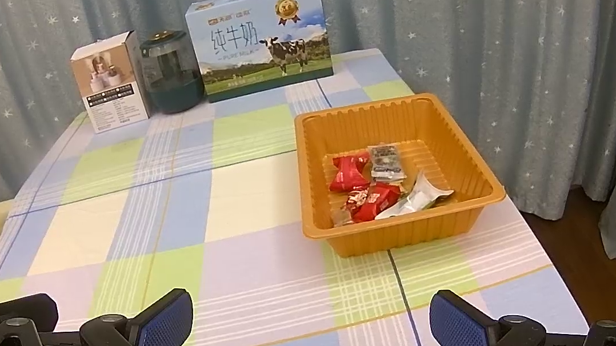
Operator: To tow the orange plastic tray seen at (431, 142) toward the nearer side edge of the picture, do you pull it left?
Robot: no
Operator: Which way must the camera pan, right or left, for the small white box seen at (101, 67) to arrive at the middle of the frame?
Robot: left
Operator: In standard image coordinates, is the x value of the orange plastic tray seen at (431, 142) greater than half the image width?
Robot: yes
